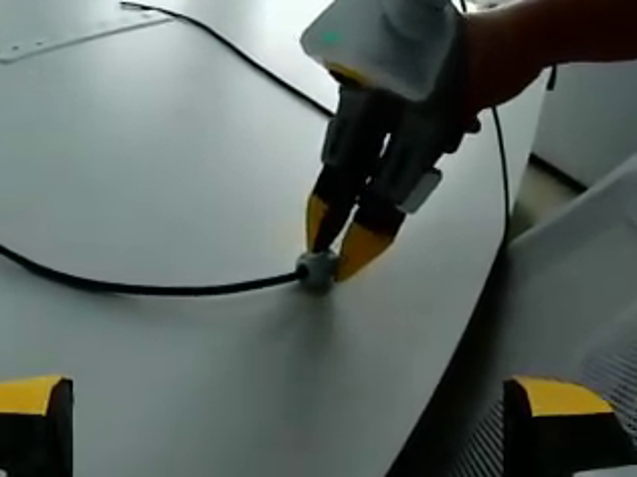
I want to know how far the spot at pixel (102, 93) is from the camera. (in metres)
0.392 metres

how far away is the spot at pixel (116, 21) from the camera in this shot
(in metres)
0.549 metres

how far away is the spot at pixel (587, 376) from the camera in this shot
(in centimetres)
21.5 centimetres

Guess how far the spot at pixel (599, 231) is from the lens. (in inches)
11.3 inches

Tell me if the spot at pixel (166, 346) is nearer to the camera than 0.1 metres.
No

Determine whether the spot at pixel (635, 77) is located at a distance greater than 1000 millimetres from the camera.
Yes

